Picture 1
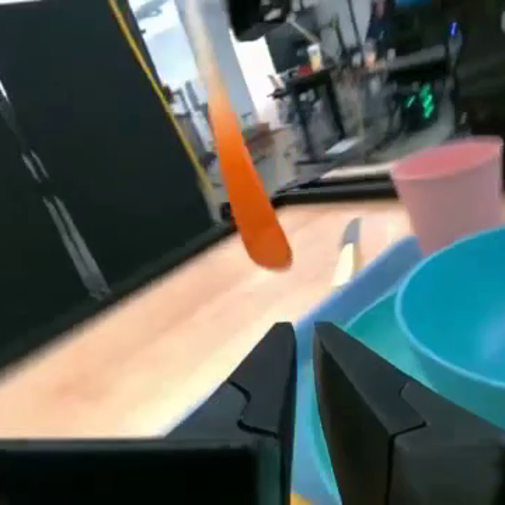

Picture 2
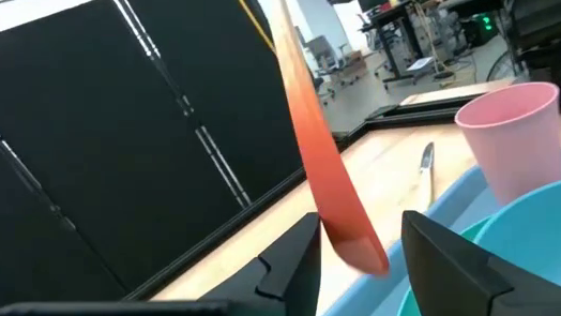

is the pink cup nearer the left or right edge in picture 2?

right

